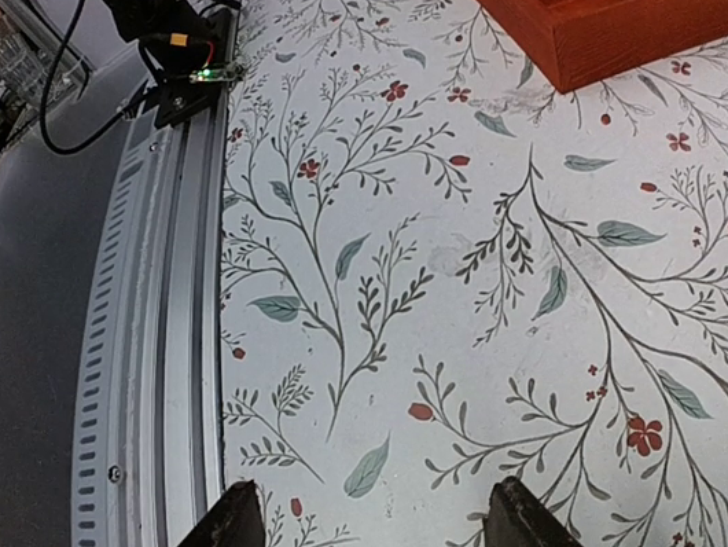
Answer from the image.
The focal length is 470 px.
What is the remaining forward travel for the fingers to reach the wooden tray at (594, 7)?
171 mm more.

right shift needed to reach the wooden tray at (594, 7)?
Yep.

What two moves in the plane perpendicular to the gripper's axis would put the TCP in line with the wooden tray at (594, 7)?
Move the gripper 115 mm to the right and 121 mm up.

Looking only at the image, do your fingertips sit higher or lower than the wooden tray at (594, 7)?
In the image, the fingertips appear lower than the wooden tray at (594, 7).

